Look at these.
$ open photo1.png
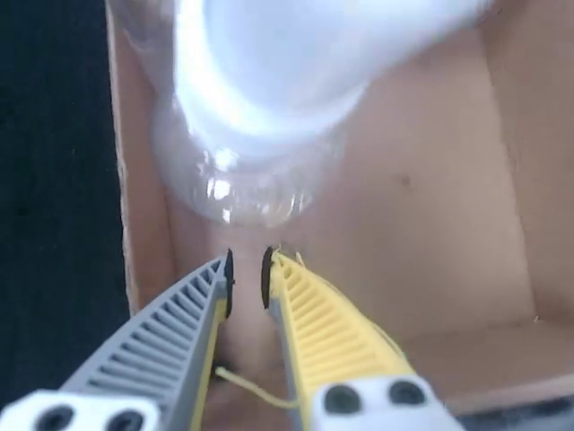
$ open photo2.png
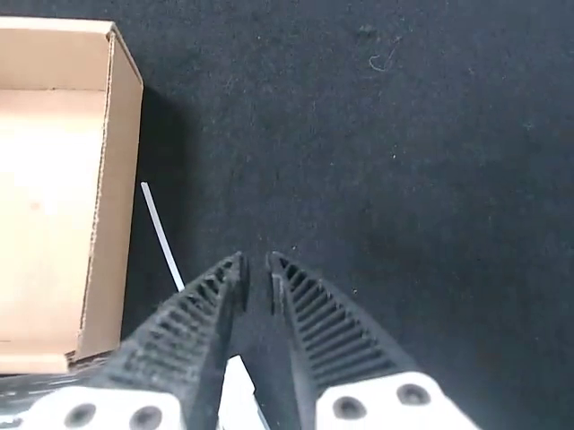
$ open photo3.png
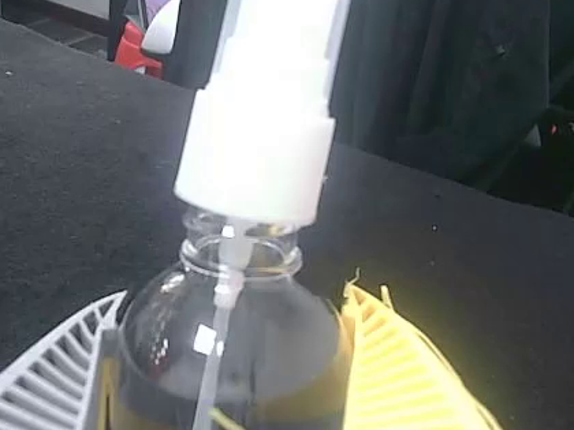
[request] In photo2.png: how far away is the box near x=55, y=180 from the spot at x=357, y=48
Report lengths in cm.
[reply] 19
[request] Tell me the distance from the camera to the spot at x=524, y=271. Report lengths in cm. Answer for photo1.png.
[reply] 18
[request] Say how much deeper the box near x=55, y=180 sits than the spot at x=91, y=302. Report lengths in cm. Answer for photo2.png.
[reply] 6
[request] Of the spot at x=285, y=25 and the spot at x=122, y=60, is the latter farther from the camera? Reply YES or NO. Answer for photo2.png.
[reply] NO
